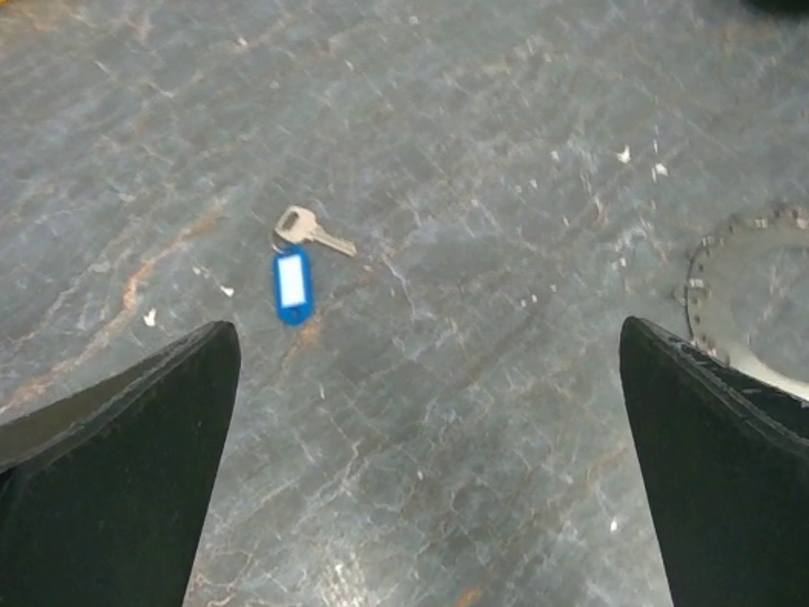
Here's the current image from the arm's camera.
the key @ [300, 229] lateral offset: Left: 0.080 m.
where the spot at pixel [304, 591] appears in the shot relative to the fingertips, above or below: Below.
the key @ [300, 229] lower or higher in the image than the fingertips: Higher.
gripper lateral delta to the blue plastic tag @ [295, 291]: Left: 0.079 m.
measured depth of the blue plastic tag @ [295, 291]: 0.394 m.
